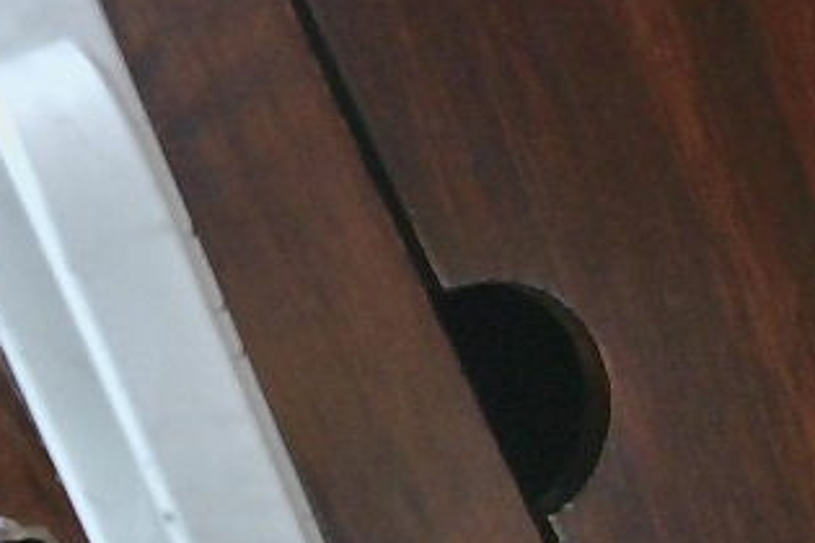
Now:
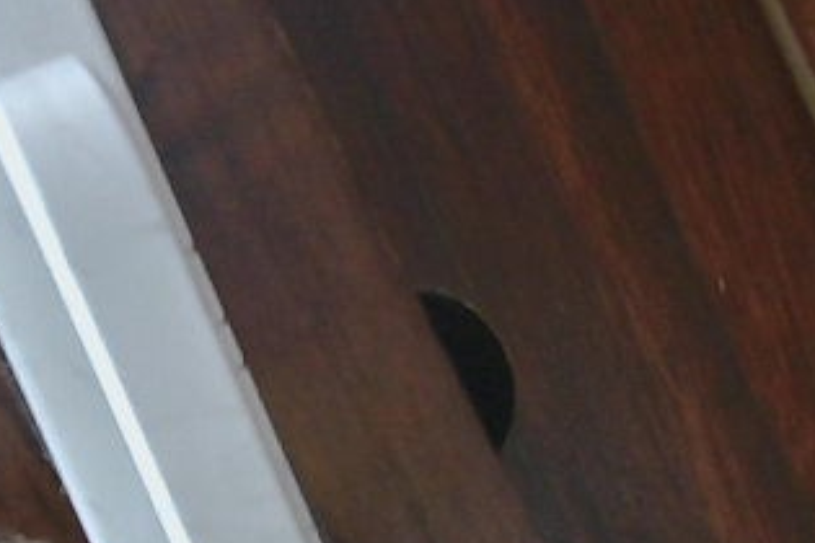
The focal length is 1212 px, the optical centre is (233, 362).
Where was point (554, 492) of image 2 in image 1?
[652, 522]
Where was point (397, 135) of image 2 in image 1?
[483, 85]
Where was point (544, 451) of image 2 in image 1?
[643, 473]
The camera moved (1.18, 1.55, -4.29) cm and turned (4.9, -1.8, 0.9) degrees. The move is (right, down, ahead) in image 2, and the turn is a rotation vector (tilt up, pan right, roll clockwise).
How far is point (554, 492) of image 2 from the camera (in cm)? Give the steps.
Same point in image 1: (652, 522)
Lens distortion: small
Without the rotation = (652, 522) rotated by (-4.9, 1.8, -0.9) degrees = (705, 624)
Disparity in x = 705 - 554 = 151 px
Pixels from centre = 705 - 233 = 472 px
Depth = (focal length * move right - pixels from centre * move ahead) / disparity = (1212 * 1.18 - 472 * (-4.29)) / 151 = (1430.16 - (-2024.88)) / 151 = 3455.04 / 151 = 22.9 cm
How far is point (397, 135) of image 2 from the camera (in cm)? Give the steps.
Same point in image 1: (483, 85)
Lens distortion: small
Without the rotation = (483, 85) rotated by (-4.9, 1.8, -0.9) degrees = (515, 187)
Disparity in x = 515 - 397 = 118 px
Pixels from centre = 515 - 233 = 282 px
Depth = (focal length * move right - pixels from centre * move ahead) / disparity = (1212 * 1.18 - 282 * (-4.29)) / 118 = (1430.16 - (-1209.78)) / 118 = 2639.94 / 118 = 22.4 cm
